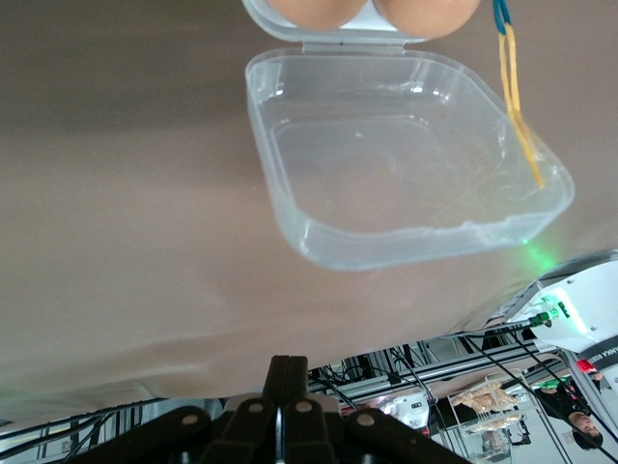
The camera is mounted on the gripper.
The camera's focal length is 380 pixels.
hinged lid (x, y) ... (405,174)
the spot at (577,162) distance from viewpoint (cm) ... 36.2
